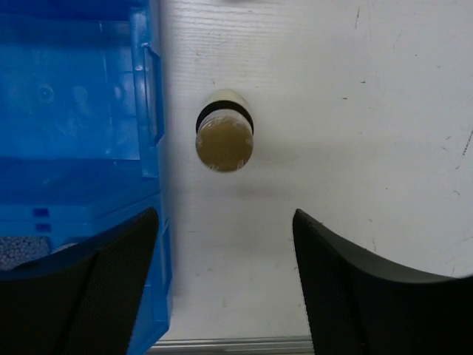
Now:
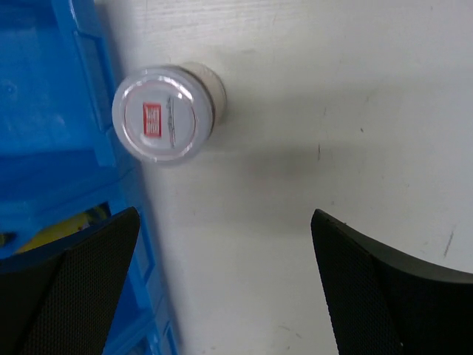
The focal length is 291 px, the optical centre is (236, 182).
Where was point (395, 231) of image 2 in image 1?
[421, 121]
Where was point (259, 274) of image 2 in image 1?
[275, 168]
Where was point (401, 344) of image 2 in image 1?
on the gripper
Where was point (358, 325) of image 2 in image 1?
on the gripper
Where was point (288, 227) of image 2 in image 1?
[315, 109]
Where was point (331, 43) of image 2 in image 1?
out of view
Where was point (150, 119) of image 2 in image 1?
out of view
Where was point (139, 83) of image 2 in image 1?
out of view
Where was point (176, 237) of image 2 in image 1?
[187, 115]
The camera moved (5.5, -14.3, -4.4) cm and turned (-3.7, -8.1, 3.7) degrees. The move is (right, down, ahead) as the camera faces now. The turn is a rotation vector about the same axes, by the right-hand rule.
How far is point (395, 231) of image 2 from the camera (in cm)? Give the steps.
Same point in image 1: (421, 121)
Lens distortion: small
With the camera's turn undone = (421, 121) rotated by (3.7, 8.1, -3.7) degrees = (483, 78)
Parallax in y = 78 - 231 = -153 px
Pixels from centre = 78 - 182 = -104 px
Depth = (focal length × move down - pixels from centre × move ahead) / parallax = (291 × (-14.3) - (-104) × (-4.4)) / (-153) = (-4161.3 - 457.6) / (-153) = -4618.9 / (-153) = 30.2 cm
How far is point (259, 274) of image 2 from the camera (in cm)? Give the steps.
Same point in image 1: (275, 168)
Lens distortion: small
With the camera's turn undone = (275, 168) rotated by (3.7, 8.1, -3.7) degrees = (317, 144)
Parallax in y = 144 - 274 = -130 px
Pixels from centre = 144 - 182 = -38 px
Depth = (focal length × move down - pixels from centre × move ahead) / parallax = (291 × (-14.3) - (-38) × (-4.4)) / (-130) = (-4161.3 - 167.2) / (-130) = -4328.5 / (-130) = 33.3 cm
